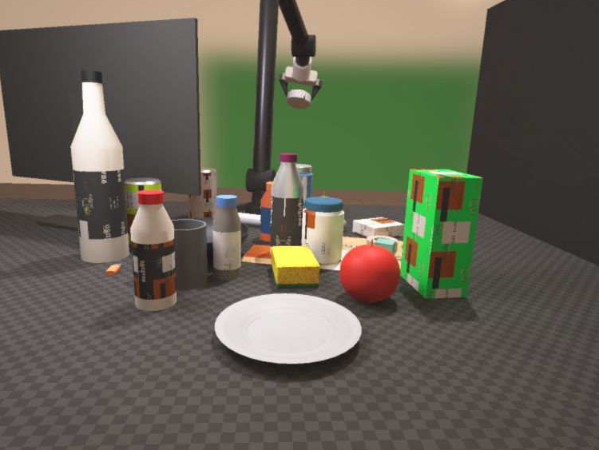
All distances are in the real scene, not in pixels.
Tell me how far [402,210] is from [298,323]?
29.99 inches

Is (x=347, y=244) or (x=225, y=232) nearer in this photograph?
(x=225, y=232)

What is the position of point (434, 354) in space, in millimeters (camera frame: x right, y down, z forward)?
(144, 137, 446)

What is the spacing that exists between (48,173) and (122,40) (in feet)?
1.22

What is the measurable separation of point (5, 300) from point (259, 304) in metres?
0.33

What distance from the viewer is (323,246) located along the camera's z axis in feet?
2.27

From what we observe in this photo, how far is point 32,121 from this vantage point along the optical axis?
0.95 metres

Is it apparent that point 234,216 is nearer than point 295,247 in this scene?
Yes

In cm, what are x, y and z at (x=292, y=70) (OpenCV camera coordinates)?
(-2.1, -47.8, 129.0)

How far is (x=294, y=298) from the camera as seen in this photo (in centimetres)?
53.9

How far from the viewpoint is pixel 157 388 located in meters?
0.37

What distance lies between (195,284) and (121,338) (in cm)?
15.1

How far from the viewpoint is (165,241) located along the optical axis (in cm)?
50.8

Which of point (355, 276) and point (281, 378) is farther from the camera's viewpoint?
point (355, 276)

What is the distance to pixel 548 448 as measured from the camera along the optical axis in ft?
1.05

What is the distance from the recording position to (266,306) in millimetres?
521

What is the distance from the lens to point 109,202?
0.67 metres
